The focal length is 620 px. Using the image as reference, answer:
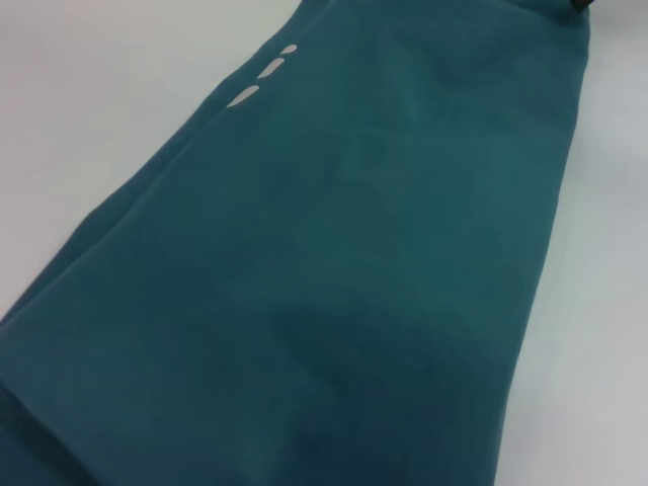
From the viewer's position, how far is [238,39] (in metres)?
0.53

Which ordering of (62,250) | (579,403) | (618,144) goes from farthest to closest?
1. (618,144)
2. (62,250)
3. (579,403)

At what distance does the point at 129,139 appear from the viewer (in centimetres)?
41.9

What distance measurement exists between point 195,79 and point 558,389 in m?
0.35

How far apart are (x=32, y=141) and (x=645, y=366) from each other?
386mm

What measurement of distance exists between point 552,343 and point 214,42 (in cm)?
37.9

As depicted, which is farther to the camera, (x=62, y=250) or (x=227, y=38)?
(x=227, y=38)

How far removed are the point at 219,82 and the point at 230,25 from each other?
4.17 inches

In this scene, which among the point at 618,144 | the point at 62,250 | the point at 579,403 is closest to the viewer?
the point at 579,403

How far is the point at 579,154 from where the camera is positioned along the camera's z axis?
0.41 metres

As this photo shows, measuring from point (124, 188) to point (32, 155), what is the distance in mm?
78

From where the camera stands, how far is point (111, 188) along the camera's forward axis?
14.92 inches

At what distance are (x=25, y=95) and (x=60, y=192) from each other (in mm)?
133

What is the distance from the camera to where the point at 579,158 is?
405 mm

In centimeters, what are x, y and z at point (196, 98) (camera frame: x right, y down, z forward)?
(-8.9, -11.0, 46.0)

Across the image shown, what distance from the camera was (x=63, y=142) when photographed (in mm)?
417

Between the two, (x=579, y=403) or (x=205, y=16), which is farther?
(x=205, y=16)

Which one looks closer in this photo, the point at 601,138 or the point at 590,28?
the point at 601,138

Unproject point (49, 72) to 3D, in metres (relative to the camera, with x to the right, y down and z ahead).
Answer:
(-0.211, -0.137, 0.490)

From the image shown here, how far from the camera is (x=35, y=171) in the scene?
392mm

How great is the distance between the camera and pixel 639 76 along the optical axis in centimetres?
48.9

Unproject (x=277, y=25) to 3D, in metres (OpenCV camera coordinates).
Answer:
(-0.035, -0.198, 0.554)

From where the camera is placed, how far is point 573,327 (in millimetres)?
304
